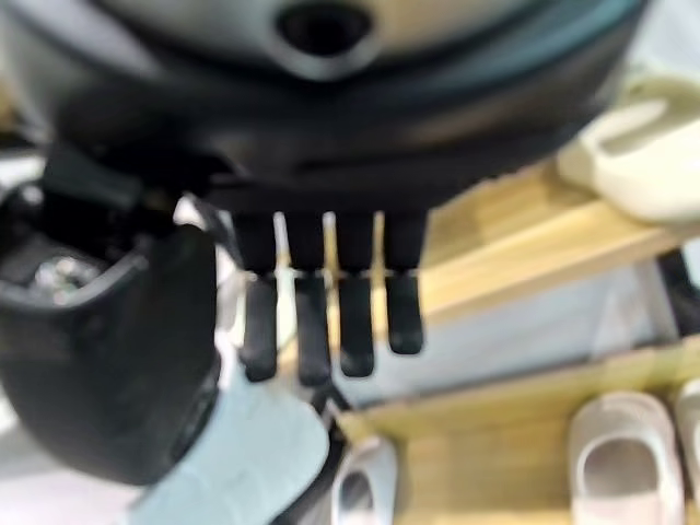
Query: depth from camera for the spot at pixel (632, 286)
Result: 43.6 cm
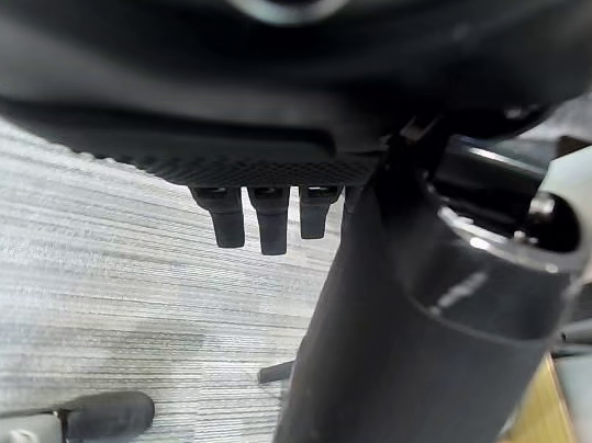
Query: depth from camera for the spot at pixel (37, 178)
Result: 57.1 cm
